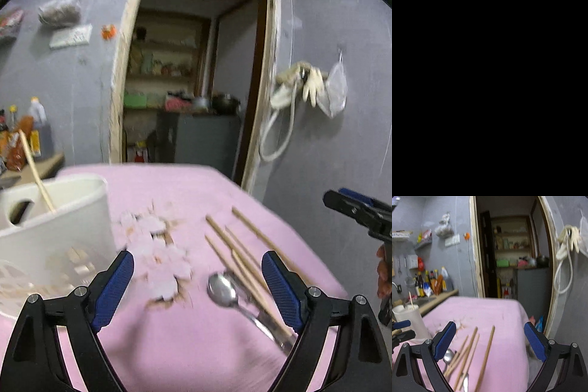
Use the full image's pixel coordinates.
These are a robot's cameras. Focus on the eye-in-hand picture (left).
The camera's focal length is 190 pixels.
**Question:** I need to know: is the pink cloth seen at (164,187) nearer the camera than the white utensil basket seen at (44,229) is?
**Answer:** Nope.

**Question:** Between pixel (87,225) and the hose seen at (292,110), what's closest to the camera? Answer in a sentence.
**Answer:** Of pixel (87,225) and the hose seen at (292,110), the lower depth value goes to pixel (87,225).

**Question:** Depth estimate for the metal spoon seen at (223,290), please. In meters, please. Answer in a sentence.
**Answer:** Looking through the camera, the metal spoon seen at (223,290) is about 0.188 meters away.

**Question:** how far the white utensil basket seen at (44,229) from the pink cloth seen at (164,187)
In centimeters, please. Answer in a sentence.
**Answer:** Taking depth into account, the white utensil basket seen at (44,229) and the pink cloth seen at (164,187) are 33.3 centimeters apart.

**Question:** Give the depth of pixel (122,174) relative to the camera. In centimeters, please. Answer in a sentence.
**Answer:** The depth of pixel (122,174) is 43.7 centimeters.

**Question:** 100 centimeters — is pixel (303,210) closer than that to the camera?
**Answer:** Yep.

